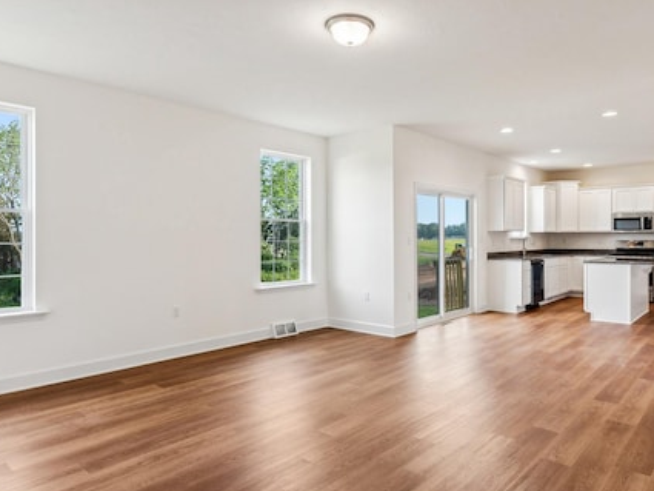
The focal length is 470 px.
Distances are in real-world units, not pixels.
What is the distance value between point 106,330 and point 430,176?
4417 mm

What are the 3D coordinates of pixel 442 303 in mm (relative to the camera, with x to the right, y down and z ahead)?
(1752, 872, 6991)

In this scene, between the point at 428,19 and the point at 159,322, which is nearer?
the point at 428,19

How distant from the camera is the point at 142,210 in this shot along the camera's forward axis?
495 centimetres

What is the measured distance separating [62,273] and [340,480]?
3251mm

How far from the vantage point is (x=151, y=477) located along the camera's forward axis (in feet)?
8.78

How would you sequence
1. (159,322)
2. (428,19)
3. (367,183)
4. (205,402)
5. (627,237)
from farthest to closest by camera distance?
(627,237) → (367,183) → (159,322) → (205,402) → (428,19)

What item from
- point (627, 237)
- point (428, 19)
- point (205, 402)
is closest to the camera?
point (428, 19)

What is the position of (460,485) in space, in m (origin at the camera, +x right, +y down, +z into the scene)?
(0.69, 1.23, 2.42)

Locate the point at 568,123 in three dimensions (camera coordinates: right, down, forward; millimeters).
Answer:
(3096, -1556, 5711)

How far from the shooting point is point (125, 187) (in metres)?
4.83

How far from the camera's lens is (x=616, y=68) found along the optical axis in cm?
372

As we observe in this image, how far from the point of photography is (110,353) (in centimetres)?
478

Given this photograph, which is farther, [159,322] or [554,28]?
[159,322]

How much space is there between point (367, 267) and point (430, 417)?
10.3 ft

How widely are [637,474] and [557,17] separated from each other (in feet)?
9.00

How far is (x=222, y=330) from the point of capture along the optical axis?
5648mm

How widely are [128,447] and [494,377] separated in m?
2.93

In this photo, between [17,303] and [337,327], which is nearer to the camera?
[17,303]

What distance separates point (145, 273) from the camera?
500 centimetres

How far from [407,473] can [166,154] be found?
13.0ft

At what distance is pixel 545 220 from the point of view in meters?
9.08

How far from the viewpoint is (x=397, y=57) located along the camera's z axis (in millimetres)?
3693
